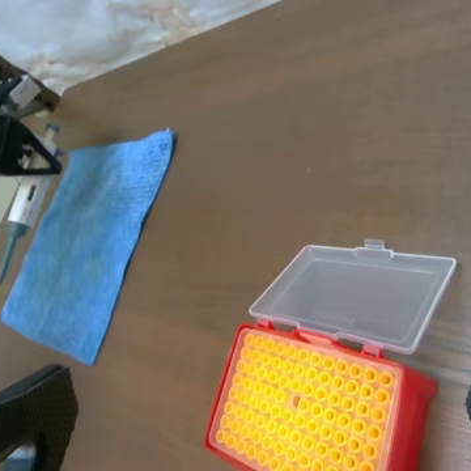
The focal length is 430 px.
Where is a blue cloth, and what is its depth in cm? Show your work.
Location: (66, 292)
Edge pixels: (45, 345), (122, 143)
Apparent size = √((122 - 45)² + (345 - 143)²) = 216 px
True size ≈ 30.5 cm
Depth = focal length × true size / apparent size = 430 × 30.5 / 216 = 60.7 cm
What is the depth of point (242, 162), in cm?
46.6
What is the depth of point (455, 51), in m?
0.35
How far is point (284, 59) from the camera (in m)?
0.49
